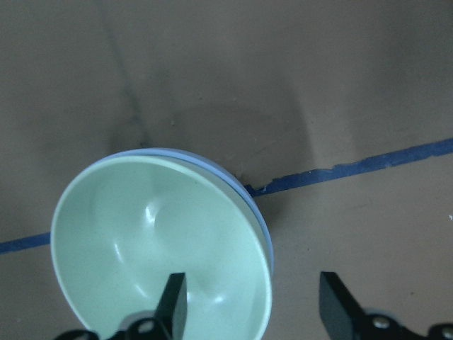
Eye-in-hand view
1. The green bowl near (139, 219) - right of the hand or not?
No
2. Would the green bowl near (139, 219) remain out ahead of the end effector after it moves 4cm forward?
Yes
